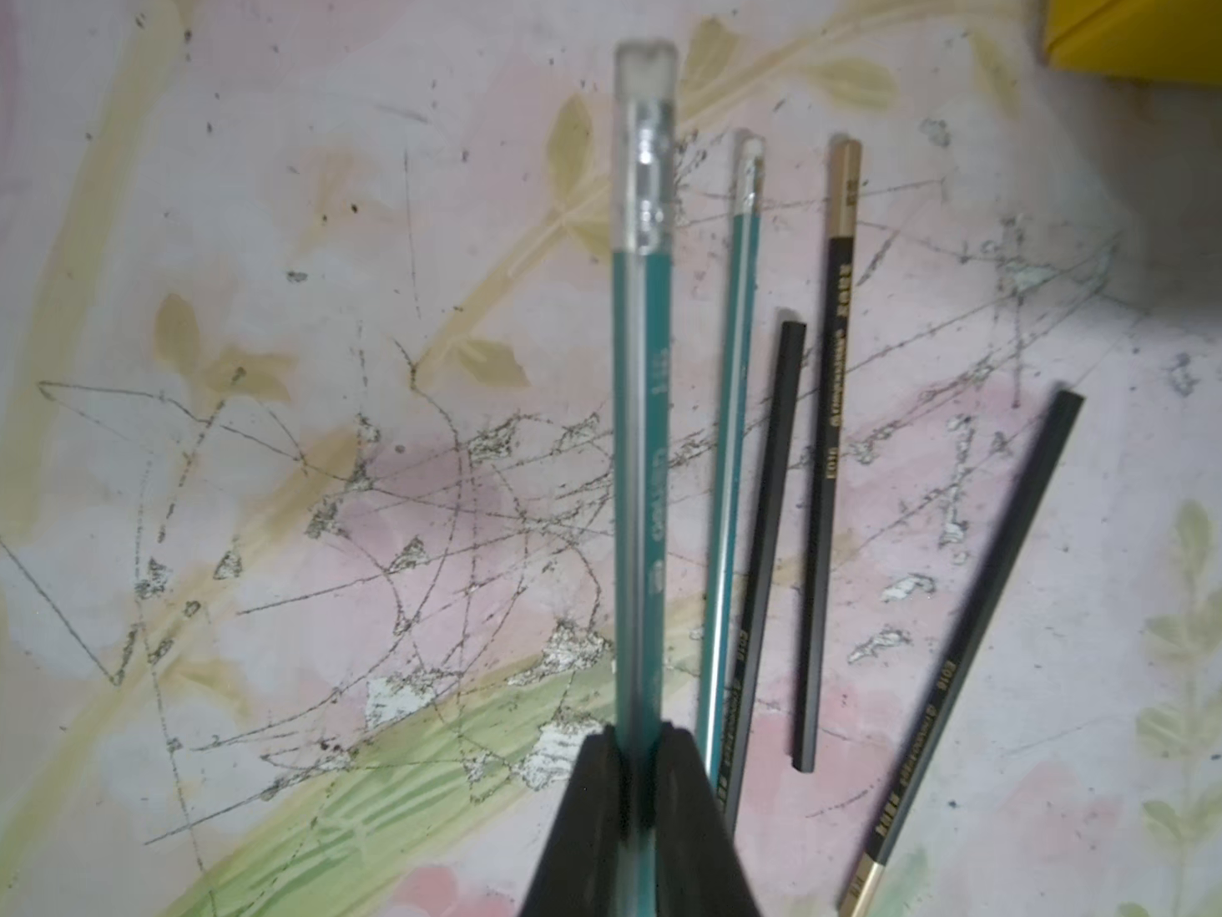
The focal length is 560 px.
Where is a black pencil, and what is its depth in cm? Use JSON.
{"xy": [844, 149], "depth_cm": 15.8}
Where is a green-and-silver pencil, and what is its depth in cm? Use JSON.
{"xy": [749, 144], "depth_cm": 15.7}
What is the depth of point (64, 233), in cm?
14.4
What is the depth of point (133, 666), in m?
0.16
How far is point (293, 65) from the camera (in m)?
0.15
